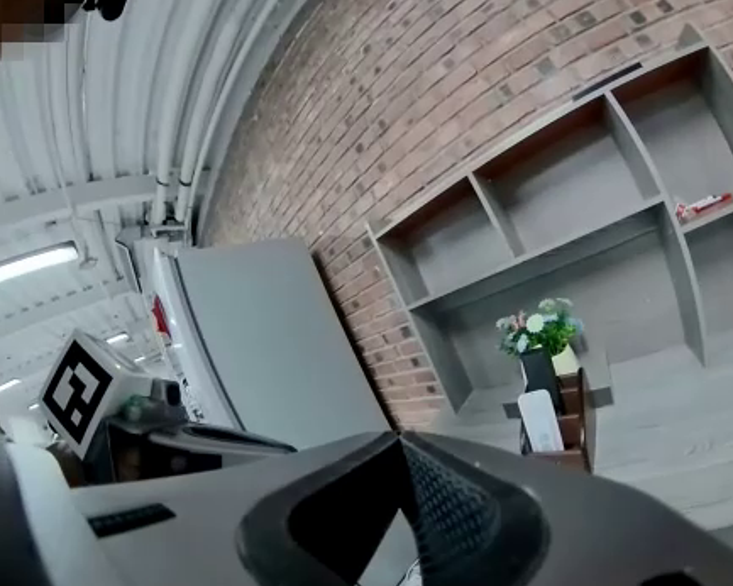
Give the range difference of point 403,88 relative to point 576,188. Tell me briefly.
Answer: Point 403,88 sits deeper in the scene than point 576,188, by 235 mm.
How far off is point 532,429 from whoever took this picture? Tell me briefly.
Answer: In camera coordinates, point 532,429 has a depth of 315 mm.
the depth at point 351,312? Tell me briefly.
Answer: Along the camera's viewing axis, point 351,312 is 1086 mm out.
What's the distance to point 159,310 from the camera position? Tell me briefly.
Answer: The distance between the lens and point 159,310 is 822 mm.
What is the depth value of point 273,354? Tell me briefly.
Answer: The distance from the camera to point 273,354 is 815 mm.
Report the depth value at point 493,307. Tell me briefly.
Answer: Point 493,307 has a depth from the camera of 650 mm.
